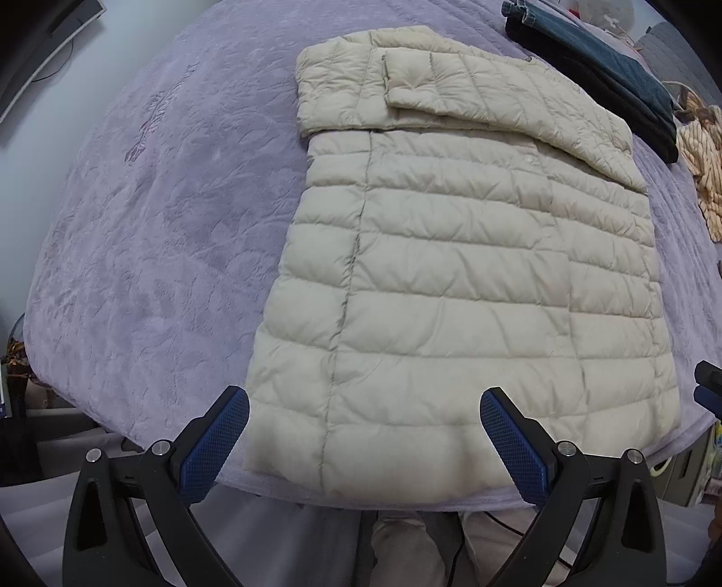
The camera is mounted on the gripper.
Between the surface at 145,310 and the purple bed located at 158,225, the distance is 8.4 cm.
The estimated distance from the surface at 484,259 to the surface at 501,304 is 3.1 cm.
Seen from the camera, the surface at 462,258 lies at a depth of 16.6 cm.
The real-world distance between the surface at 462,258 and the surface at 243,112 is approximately 29.7 cm.
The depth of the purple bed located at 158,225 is 21.0 cm.
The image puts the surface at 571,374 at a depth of 13.8 cm.
